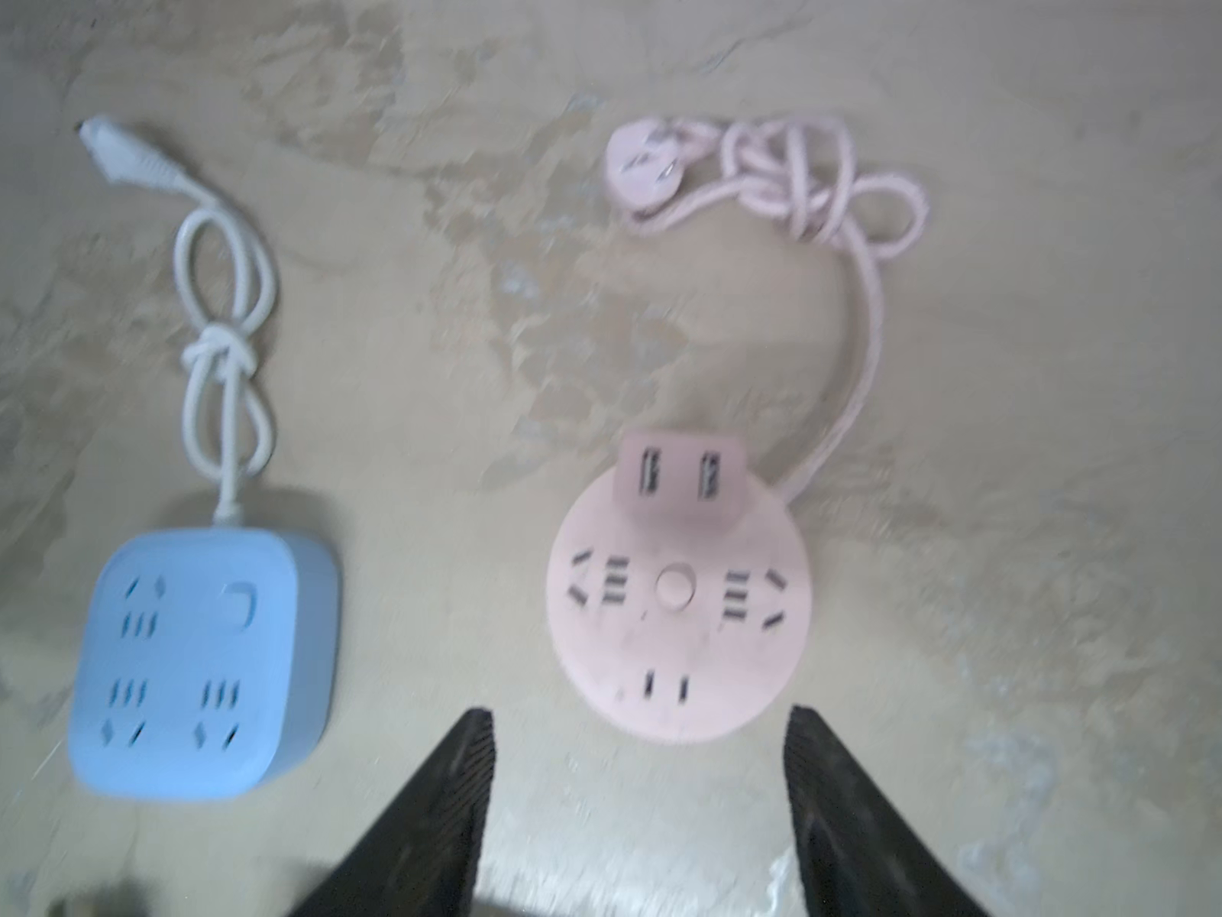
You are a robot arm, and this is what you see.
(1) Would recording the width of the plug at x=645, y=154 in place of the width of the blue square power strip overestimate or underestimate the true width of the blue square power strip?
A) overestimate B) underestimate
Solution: B)
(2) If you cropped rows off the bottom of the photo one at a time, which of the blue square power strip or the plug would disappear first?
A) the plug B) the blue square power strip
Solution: B)
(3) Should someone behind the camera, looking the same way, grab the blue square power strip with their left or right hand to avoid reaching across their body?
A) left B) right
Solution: A)
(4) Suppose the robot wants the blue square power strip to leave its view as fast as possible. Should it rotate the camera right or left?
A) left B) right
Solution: B)
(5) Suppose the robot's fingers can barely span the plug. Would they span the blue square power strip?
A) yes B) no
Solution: B)
